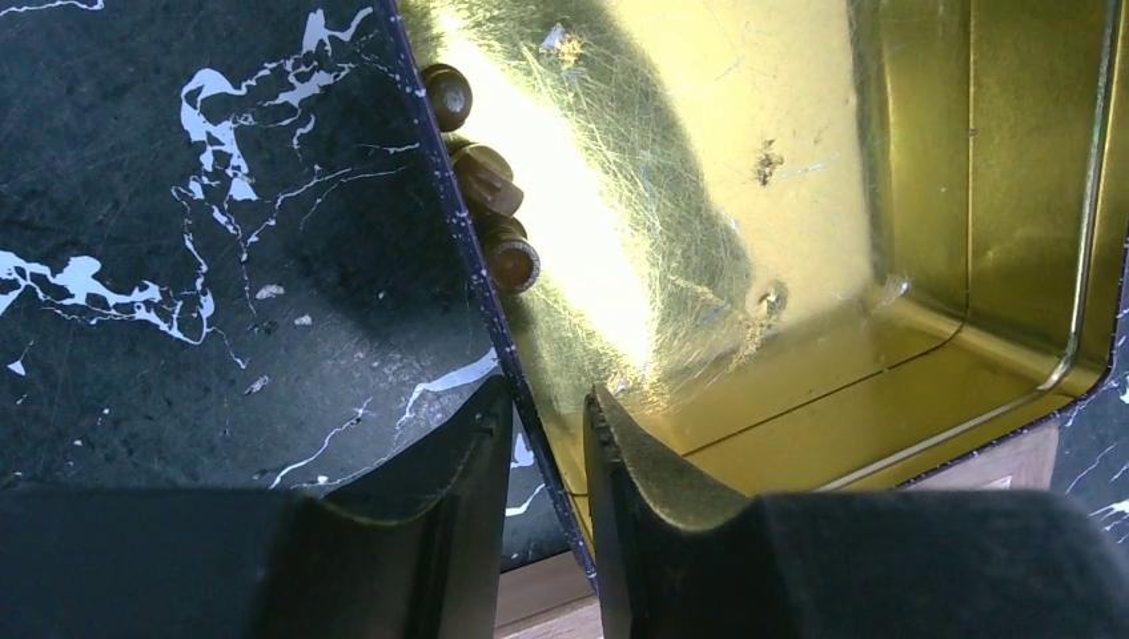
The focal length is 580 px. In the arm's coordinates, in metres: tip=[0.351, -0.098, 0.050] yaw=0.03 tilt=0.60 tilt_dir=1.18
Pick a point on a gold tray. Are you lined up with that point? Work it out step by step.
Gold tray: at (824, 212)
Where the gripper would land, going straight down: (520, 351)
Offset right in the image: about 0.101 m
Offset up in the image: about 0.039 m
Image right, in the arm's axes = (cos(yaw), sin(yaw)) = (cos(0.03), sin(0.03)) = (1.000, 0.030)
Image up, in the arm's axes = (-sin(yaw), cos(yaw)) = (-0.030, 1.000)
Move = offset right * image right + offset up * image up = 0.101 * (1.000, 0.030) + 0.039 * (-0.030, 1.000) = (0.100, 0.042) m
Target = tip + move = (0.351, -0.098) + (0.100, 0.042) = (0.451, -0.056) m
Length of the move = sqrt(0.100^2 + 0.042^2) = 0.108 m
Lined up (within 0.02 m)? 0.108 >= 0.02, so no
